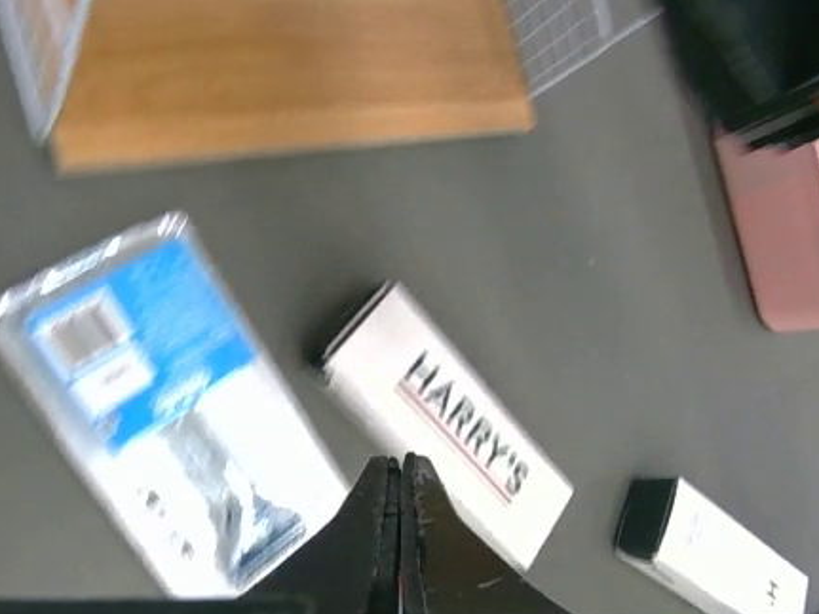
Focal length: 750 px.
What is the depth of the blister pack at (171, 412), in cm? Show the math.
Real size ≈ 10.3 cm
Opposite edges: (77, 470), (265, 356)
Size in the image = √((265 - 77)² + (470 - 356)²) = 220 px
Depth = focal length · real size / size in the image = 750 · 10.3 / 220 = 35.1 cm
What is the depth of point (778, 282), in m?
0.574
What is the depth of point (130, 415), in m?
0.325
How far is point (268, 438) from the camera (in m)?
0.375
